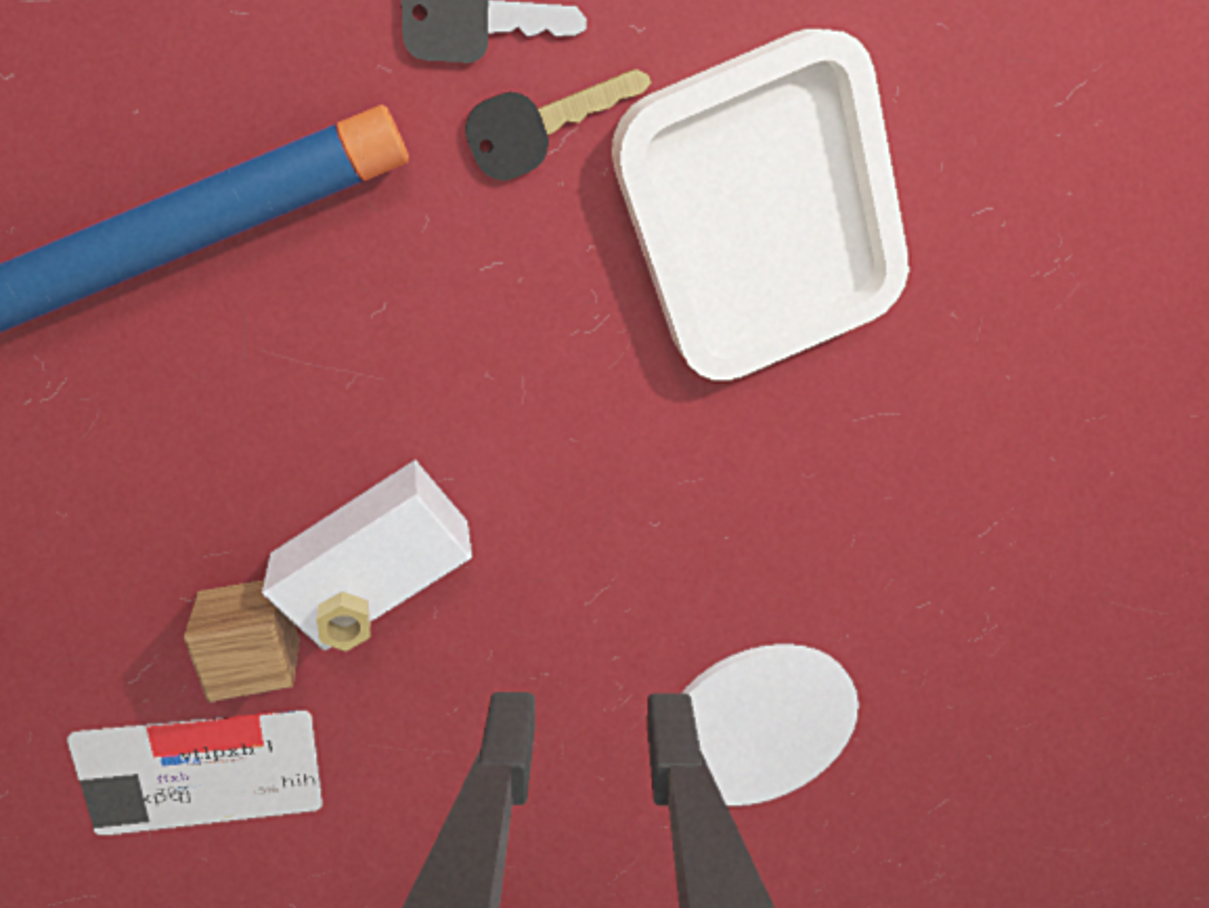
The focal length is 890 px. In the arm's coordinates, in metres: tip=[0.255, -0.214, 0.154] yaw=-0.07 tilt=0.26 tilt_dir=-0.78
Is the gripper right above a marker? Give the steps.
Marker: pixel (172, 225)
Going straight down, the gripper lands at: (497, 370)
Gap right in the picture ≈ -0.087 m
Gap up in the picture ≈ 0.054 m
Picture right, in the arm's axes = (cos(yaw), sin(yaw)) = (cos(-0.07), sin(-0.07)) = (0.998, -0.070)
Picture up, in the arm's axes = (-sin(yaw), cos(yaw)) = (0.070, 0.998)
Move = gap right × picture right + gap up × picture up = -0.087 × (0.998, -0.070) + 0.054 × (0.070, 0.998) = (-0.083, 0.060) m
Goal = tip + move = (0.255, -0.214) + (-0.083, 0.060) = (0.172, -0.154) m
Distance to move = √((-0.083)² + 0.060²) = 0.102 m
Lined up (within 0.02 m)? 0.102 ≥ 0.02, so no
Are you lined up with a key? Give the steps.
Key: pixel (533, 124)
Going straight down, the gripper lands at: (497, 370)
Gap right in the picture ≈ 0.014 m
Gap up in the picture ≈ 0.076 m
Picture right, in the arm's axes = (cos(yaw), sin(yaw)) = (cos(-0.07), sin(-0.07)) = (0.998, -0.070)
Picture up, in the arm's axes = (-sin(yaw), cos(yaw)) = (0.070, 0.998)
Move = gap right × picture right + gap up × picture up = 0.014 × (0.998, -0.070) + 0.076 × (0.070, 0.998) = (0.019, 0.075) m
Goal = tip + move = (0.255, -0.214) + (0.019, 0.075) = (0.274, -0.139) m
Distance to move = √(0.019² + 0.075²) = 0.077 m
Lined up (within 0.02 m)? 0.077 ≥ 0.02, so no
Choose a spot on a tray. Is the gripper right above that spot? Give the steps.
Tray: pixel (765, 202)
Going straight down, the gripper lands at: (497, 370)
Gap right in the picture ≈ 0.089 m
Gap up in the picture ≈ 0.051 m
Picture right, in the arm's axes = (cos(yaw), sin(yaw)) = (cos(-0.07), sin(-0.07)) = (0.998, -0.070)
Picture up, in the arm's axes = (-sin(yaw), cos(yaw)) = (0.070, 0.998)
Move = gap right × picture right + gap up × picture up = 0.089 × (0.998, -0.070) + 0.051 × (0.070, 0.998) = (0.092, 0.045) m
Goal = tip + move = (0.255, -0.214) + (0.092, 0.045) = (0.347, -0.169) m
Distance to move = √(0.092² + 0.045²) = 0.102 m
Lined up (within 0.02 m)? 0.102 ≥ 0.02, so no
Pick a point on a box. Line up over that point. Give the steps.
Box: pixel (369, 550)
Going straight down, the gripper lands at: (497, 370)
Gap right in the picture ≈ -0.047 m
Gap up in the picture ≈ -0.049 m
Picture right, in the arm's axes = (cos(yaw), sin(yaw)) = (cos(-0.07), sin(-0.07)) = (0.998, -0.070)
Picture up, in the arm's axes = (-sin(yaw), cos(yaw)) = (0.070, 0.998)
Move = gap right × picture right + gap up × picture up = -0.047 × (0.998, -0.070) + (-0.049) × (0.070, 0.998) = (-0.050, -0.046) m
Goal = tip + move = (0.255, -0.214) + (-0.050, -0.046) = (0.205, -0.260) m
Distance to move = √((-0.050)² + (-0.046)²) = 0.068 m
Lined up to begin with (within 0.02 m)? 0.068 ≥ 0.02, so no
